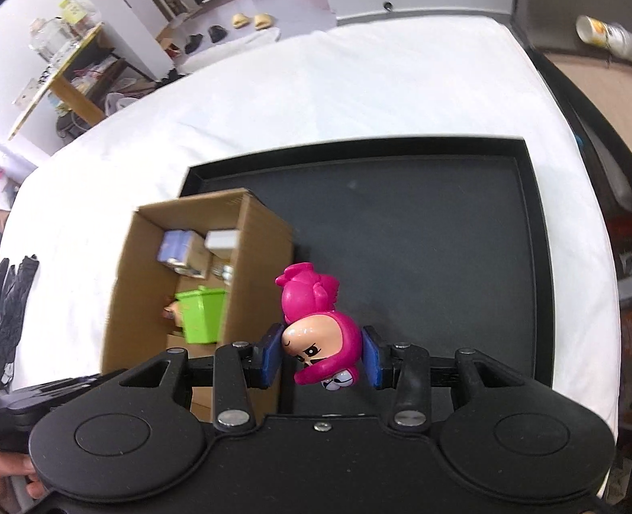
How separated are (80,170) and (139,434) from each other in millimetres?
866

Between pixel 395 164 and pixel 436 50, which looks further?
pixel 436 50

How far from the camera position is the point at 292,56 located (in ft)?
1.482

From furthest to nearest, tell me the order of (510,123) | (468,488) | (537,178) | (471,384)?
1. (510,123)
2. (537,178)
3. (471,384)
4. (468,488)

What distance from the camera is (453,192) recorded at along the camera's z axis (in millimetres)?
275

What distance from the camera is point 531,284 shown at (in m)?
0.223

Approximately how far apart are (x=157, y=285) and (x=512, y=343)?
1.199ft

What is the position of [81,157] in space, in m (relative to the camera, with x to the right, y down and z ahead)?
(-0.678, -0.288, 0.632)

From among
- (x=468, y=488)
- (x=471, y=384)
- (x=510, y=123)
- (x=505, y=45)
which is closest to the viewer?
(x=468, y=488)

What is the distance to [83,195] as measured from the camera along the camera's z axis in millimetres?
543

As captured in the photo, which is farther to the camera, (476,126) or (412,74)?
(412,74)

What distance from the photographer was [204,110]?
471mm

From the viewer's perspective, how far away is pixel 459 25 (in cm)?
36.5

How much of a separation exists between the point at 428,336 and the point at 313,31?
1622mm

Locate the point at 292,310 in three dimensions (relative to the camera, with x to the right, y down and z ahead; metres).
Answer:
(-0.010, 0.023, 0.128)

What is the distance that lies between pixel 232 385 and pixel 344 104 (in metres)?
0.388

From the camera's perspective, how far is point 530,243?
9.06 inches

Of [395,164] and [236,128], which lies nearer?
[395,164]

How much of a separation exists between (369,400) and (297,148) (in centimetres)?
26.7

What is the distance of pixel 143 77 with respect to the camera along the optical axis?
1341 millimetres

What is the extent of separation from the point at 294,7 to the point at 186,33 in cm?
102.4

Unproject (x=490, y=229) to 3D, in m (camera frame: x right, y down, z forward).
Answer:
(0.167, -0.027, 0.252)

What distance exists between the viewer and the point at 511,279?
23.2 cm
